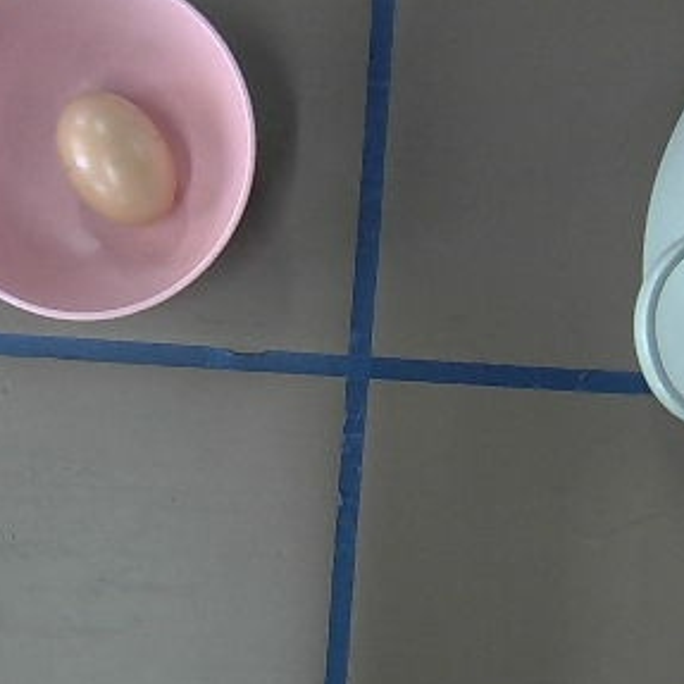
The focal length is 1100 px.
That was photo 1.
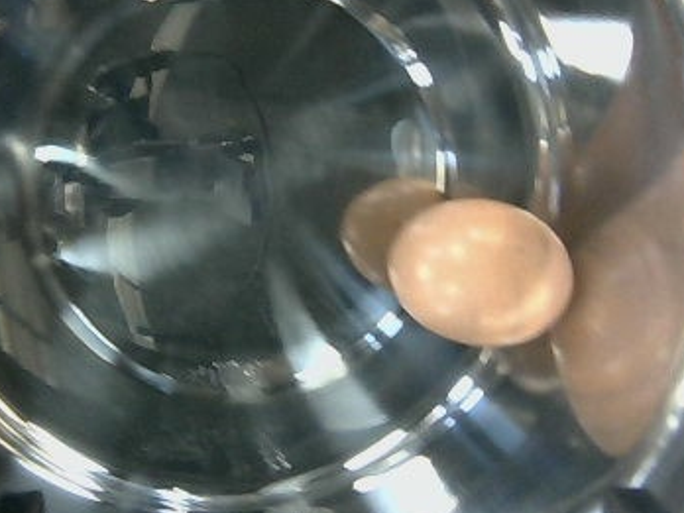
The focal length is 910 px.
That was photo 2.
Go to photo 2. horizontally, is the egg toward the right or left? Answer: Right.
